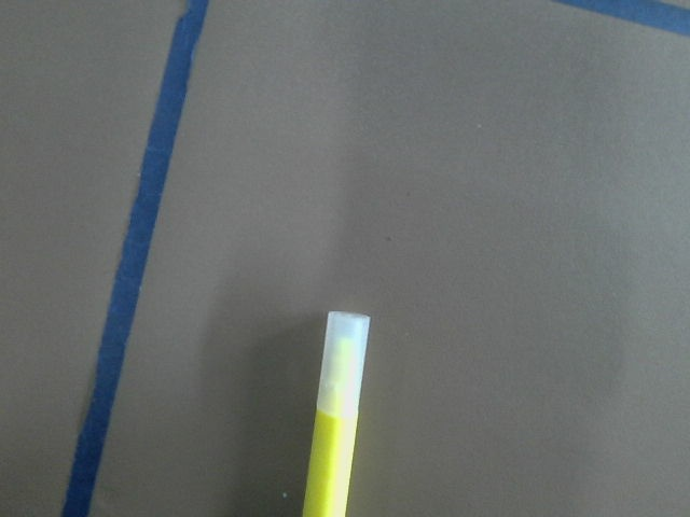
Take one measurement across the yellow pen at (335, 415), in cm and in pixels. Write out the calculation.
Real size ~ 1.5 cm
Opposite edges: (316, 413), (357, 418)
Size in pixels = sqrt((357 - 316)**2 + (418 - 413)**2) = 41 px
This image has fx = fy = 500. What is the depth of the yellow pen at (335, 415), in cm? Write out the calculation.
Depth = focal length * real size / size in pixels = 500 * 1.5 / 41 = 18.3 cm
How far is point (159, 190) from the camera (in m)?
0.189
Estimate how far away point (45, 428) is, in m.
0.189
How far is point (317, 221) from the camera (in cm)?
19.1
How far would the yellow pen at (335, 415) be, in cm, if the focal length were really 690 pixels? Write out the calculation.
Depth = focal length * real size / size in pixels = 690 * 1.5 / 41 = 25.2 cm
